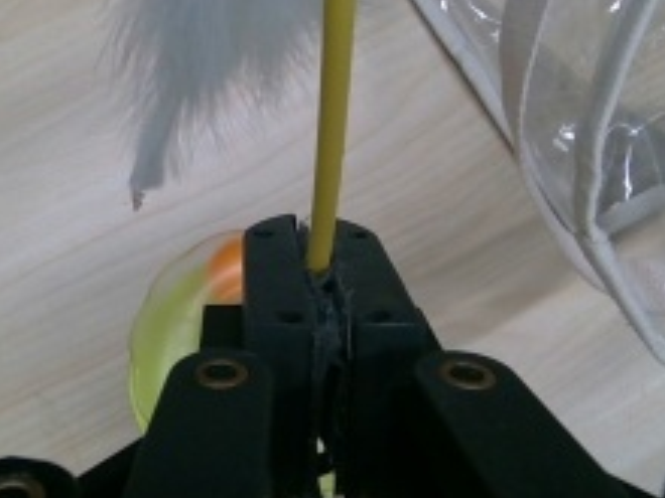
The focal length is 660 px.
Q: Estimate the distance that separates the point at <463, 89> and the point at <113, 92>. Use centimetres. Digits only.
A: 17.6
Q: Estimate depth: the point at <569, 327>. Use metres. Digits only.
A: 0.327
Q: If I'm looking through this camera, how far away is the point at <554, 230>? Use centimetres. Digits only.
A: 32.7
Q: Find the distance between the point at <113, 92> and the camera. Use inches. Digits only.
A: 12.4
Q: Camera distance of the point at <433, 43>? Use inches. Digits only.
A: 13.4
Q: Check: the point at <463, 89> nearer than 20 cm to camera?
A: no
